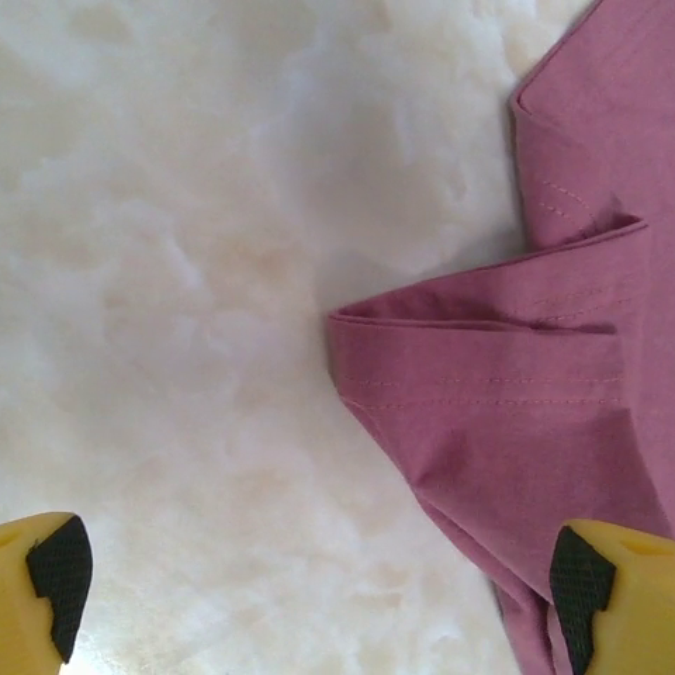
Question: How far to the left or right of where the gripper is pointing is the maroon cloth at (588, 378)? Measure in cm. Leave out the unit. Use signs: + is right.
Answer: 8.2

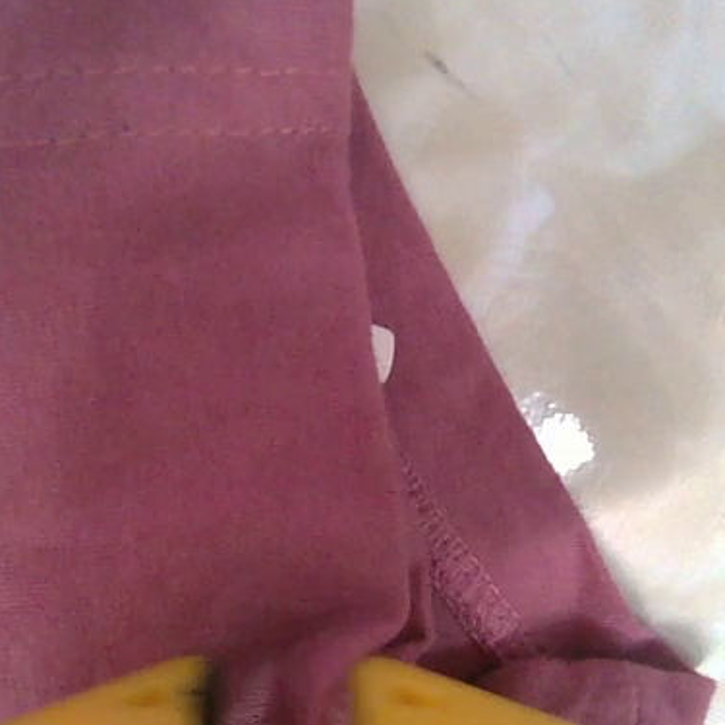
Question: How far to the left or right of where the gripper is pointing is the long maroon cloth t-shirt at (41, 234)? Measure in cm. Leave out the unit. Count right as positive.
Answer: -3.0

